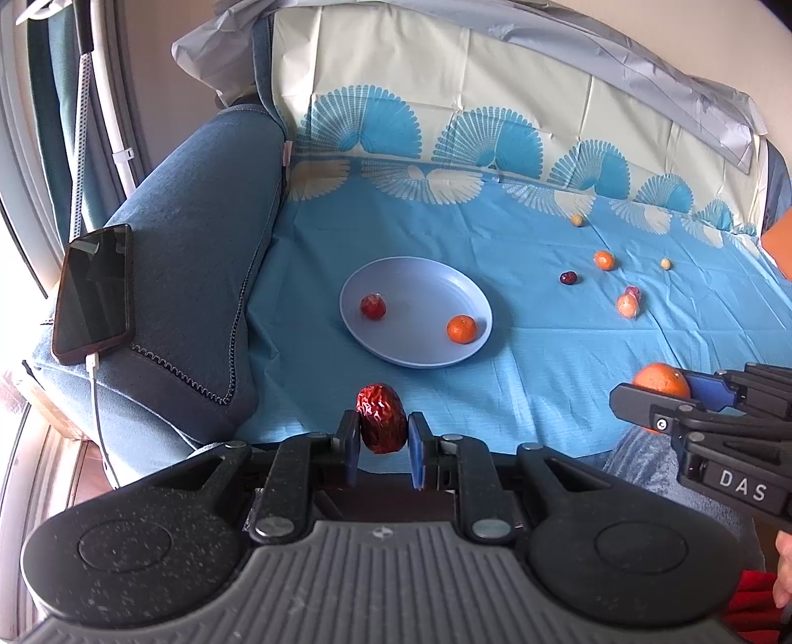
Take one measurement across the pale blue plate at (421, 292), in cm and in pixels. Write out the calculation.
Real size ≈ 19.9 cm
Edges: (340, 295), (491, 329)
Apparent size = sqrt((491 - 340)^2 + (329 - 295)^2) = 155 px
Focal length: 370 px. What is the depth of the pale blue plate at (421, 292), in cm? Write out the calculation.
Depth = focal length * real size / apparent size = 370 * 19.9 / 155 = 47.5 cm
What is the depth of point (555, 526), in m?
0.06
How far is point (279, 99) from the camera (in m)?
0.64
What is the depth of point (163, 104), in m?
0.75
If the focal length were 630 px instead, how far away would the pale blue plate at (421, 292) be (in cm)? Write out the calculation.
Depth = focal length * real size / apparent size = 630 * 19.9 / 155 = 80.9 cm
